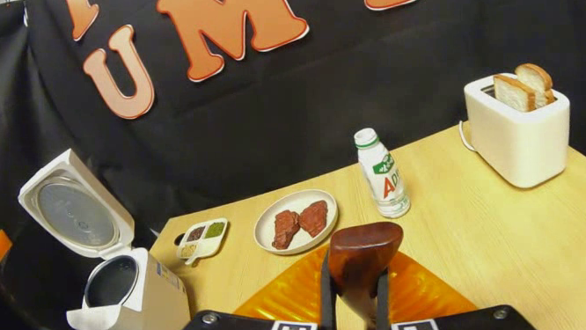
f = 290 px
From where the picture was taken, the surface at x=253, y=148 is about 895 millimeters away.
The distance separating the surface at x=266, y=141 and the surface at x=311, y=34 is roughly 385 millimeters.
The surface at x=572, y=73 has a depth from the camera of 547 millimeters.
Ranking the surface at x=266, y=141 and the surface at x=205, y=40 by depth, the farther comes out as the surface at x=266, y=141.
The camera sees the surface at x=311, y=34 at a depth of 669 millimeters.
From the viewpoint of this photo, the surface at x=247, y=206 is 825 millimeters away.
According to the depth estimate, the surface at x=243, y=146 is 895 millimeters from the camera.
